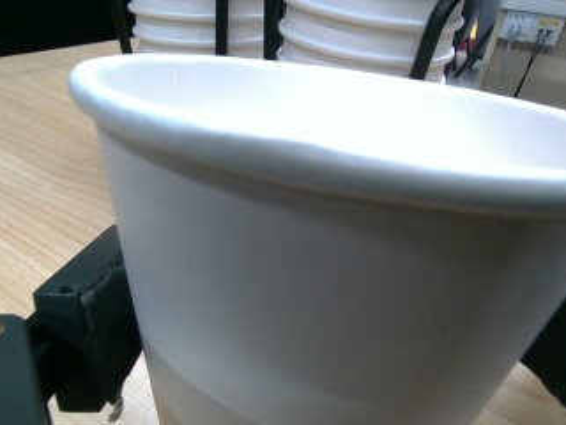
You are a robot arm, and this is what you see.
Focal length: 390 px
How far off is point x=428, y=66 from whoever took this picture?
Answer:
Roughly 0.154 meters from the viewpoint.
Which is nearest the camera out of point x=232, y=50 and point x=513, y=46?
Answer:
Point x=232, y=50.
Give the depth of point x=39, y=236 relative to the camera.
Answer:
Maybe 0.200 meters.
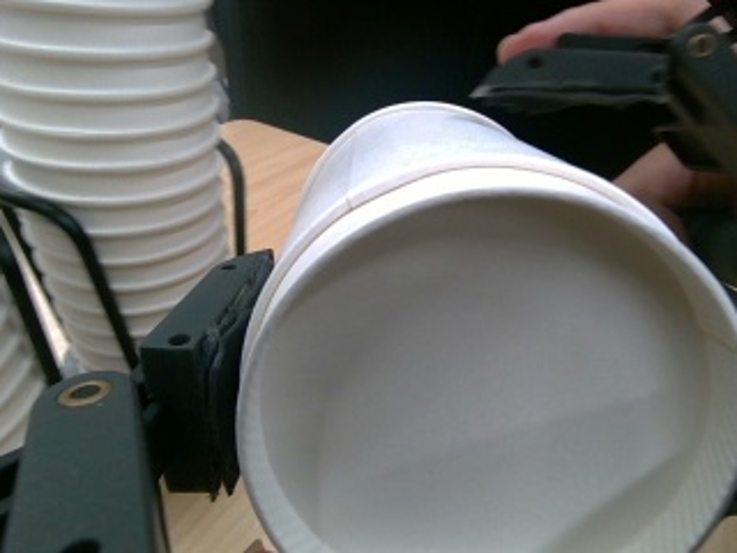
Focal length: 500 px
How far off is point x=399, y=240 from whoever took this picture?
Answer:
Roughly 0.066 meters from the viewpoint.
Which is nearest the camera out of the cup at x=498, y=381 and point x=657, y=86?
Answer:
The cup at x=498, y=381.
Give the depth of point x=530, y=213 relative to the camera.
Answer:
Maybe 0.063 meters.
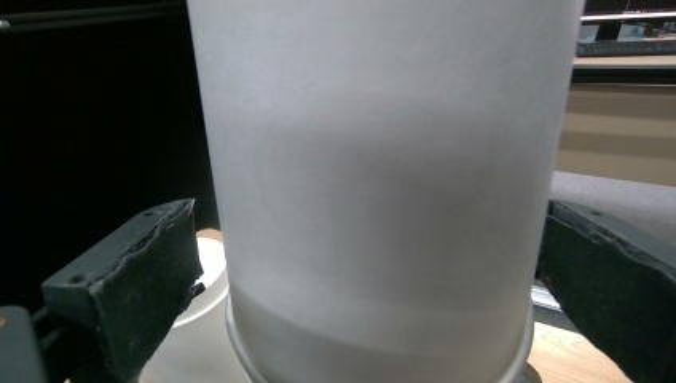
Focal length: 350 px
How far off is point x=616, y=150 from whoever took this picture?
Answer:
Roughly 1.243 meters from the viewpoint.
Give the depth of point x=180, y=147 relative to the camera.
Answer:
Maybe 1.324 meters.
